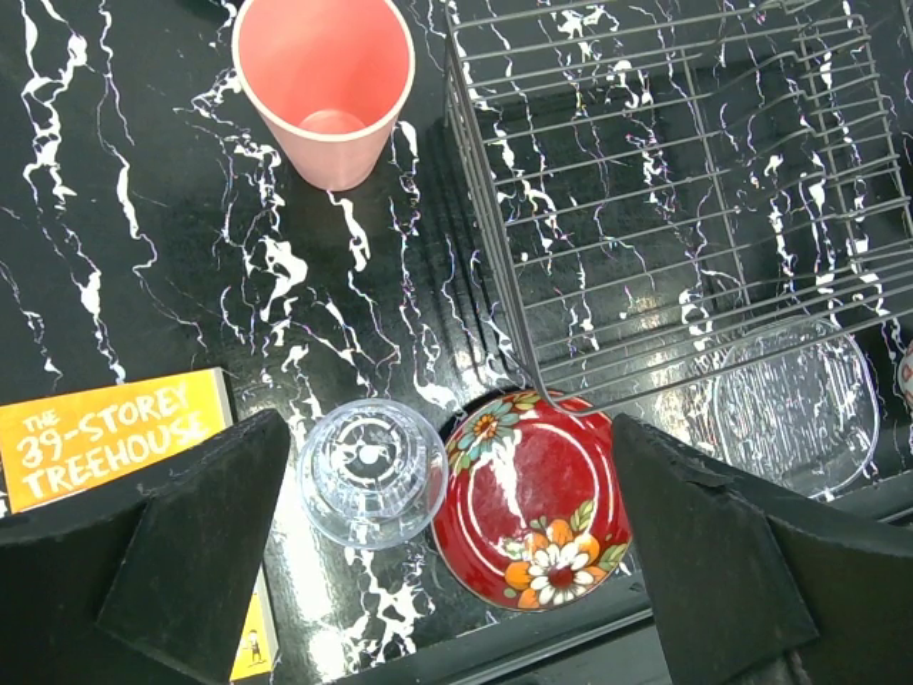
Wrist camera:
Left of the end effector or right of it, where's the orange book? left
remaining end effector advance to the salmon-pink cup? approximately 26.6 cm
Along the approach direction, how far is the red floral bowl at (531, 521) past the fingertips? approximately 8.6 cm
With 4 cm more along my pointing direction, would I still be short of the orange book? True or false? true
